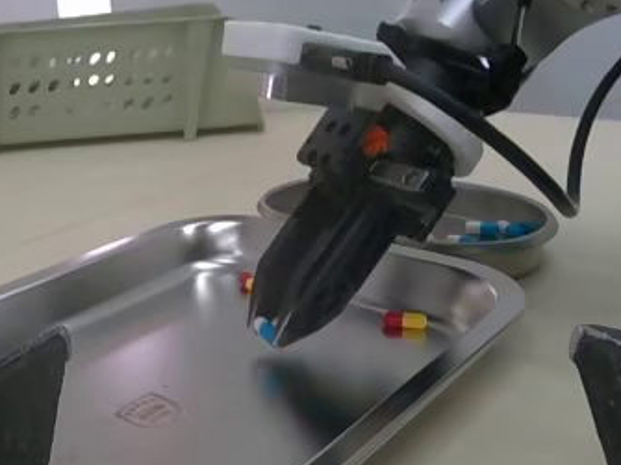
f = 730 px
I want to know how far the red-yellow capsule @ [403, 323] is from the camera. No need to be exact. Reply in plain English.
The depth of the red-yellow capsule @ [403, 323] is 33 centimeters.

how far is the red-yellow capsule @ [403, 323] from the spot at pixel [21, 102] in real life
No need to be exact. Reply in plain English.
Going straight from the spot at pixel [21, 102] to the red-yellow capsule @ [403, 323] covers 50 centimeters.

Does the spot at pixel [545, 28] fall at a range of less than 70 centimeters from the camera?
yes

